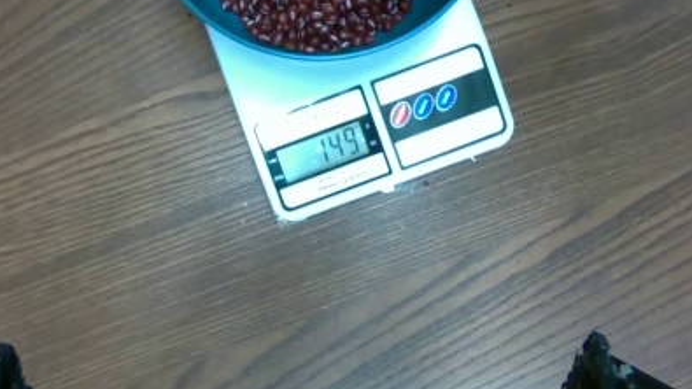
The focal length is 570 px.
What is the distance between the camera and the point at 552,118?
0.36 metres

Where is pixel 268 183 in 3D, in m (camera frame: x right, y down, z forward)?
(-0.046, -0.007, 0.337)

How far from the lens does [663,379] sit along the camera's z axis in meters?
0.36

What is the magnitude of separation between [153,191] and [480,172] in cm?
20.5

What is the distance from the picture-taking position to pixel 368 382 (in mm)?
356

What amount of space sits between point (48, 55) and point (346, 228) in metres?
0.22

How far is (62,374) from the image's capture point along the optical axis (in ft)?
1.13

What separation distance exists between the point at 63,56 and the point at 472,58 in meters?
0.25

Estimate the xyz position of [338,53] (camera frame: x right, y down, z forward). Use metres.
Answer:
(-0.004, -0.070, 0.280)

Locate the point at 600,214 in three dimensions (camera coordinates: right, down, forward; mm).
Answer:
(157, 12, 364)

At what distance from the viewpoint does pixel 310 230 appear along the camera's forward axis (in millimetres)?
355

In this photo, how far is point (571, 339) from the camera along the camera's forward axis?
36.3 centimetres

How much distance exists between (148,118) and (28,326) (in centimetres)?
15.1

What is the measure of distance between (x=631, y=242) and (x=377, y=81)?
18.7 cm

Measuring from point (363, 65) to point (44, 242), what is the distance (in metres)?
0.23

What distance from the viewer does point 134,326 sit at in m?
0.35

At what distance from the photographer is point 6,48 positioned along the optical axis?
0.34m

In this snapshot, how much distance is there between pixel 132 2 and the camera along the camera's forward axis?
1.148 ft
